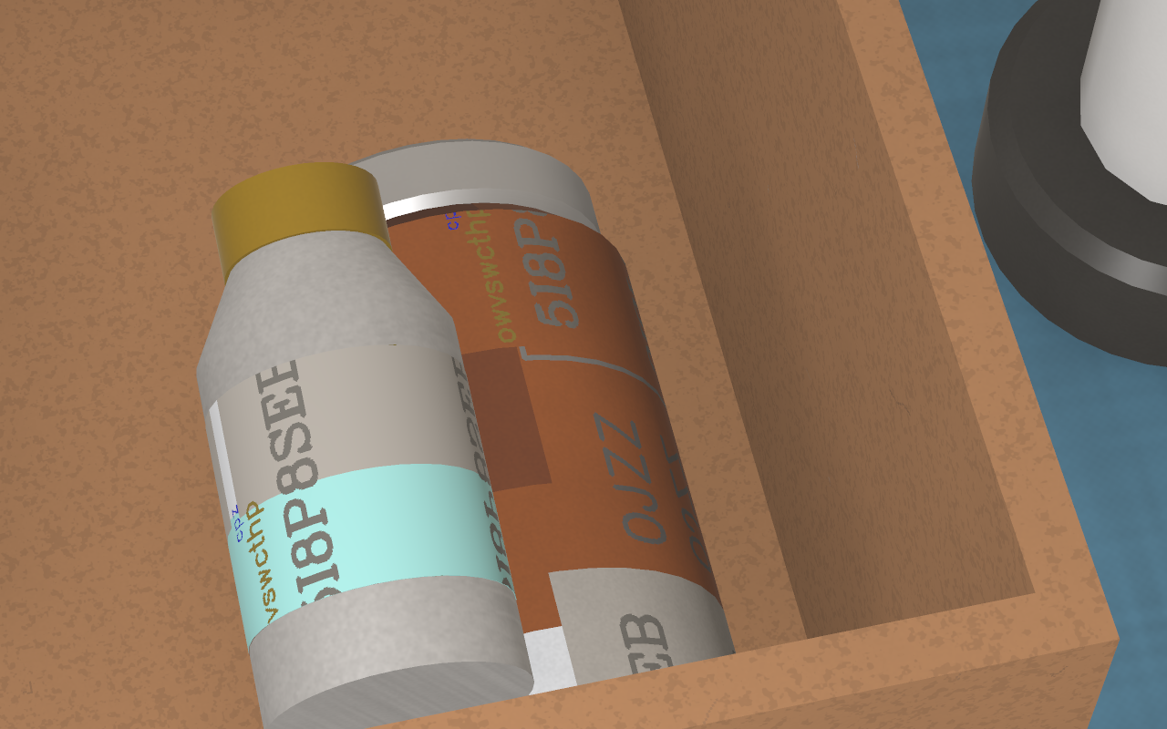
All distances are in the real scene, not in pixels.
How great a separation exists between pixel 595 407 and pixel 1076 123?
5.54 inches

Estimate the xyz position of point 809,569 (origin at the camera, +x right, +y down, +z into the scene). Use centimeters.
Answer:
(4.4, 4.0, 67.2)

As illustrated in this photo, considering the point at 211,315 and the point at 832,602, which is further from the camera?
the point at 211,315

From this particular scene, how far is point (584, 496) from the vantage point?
61.9 cm

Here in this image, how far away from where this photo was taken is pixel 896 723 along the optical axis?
51.1 centimetres

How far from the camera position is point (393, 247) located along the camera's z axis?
643 mm

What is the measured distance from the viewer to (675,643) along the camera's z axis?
61.0cm

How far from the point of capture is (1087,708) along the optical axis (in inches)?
20.59

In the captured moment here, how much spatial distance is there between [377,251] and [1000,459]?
13.0 cm

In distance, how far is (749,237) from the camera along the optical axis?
0.669m

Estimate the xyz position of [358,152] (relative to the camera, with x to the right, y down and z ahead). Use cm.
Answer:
(-4.8, -4.6, 74.4)

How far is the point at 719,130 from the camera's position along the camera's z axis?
0.678 meters

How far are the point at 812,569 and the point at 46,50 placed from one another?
0.698 ft

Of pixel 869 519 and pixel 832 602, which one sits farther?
pixel 832 602

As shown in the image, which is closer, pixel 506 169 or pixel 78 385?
pixel 506 169

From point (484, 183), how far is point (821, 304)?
7.6 centimetres

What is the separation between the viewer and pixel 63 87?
75.0cm
